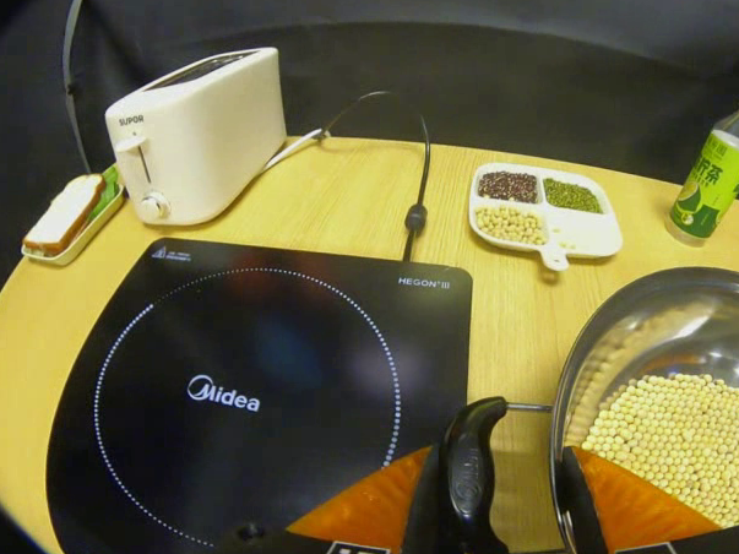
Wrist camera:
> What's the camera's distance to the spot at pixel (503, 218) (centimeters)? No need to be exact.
34 cm
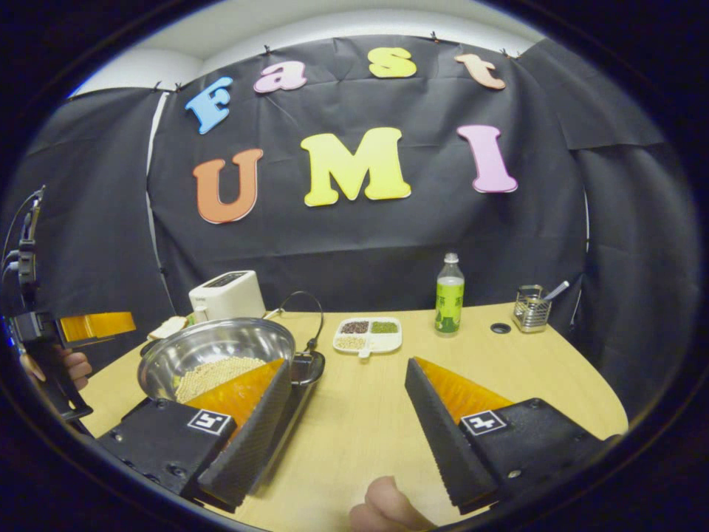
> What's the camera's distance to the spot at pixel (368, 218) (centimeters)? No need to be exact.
78 cm
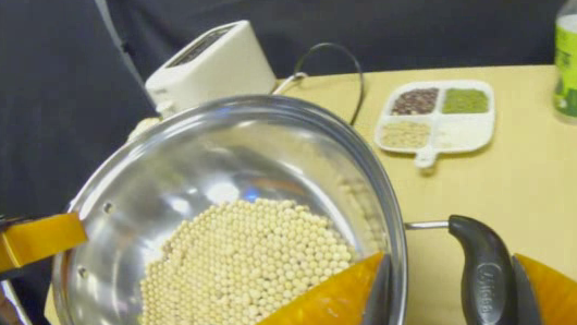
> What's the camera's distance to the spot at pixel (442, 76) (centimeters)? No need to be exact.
53 cm
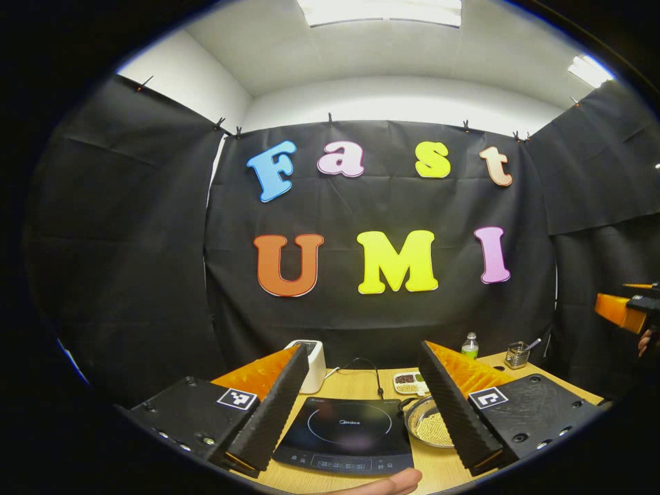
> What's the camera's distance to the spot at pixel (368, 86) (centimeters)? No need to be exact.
128 cm
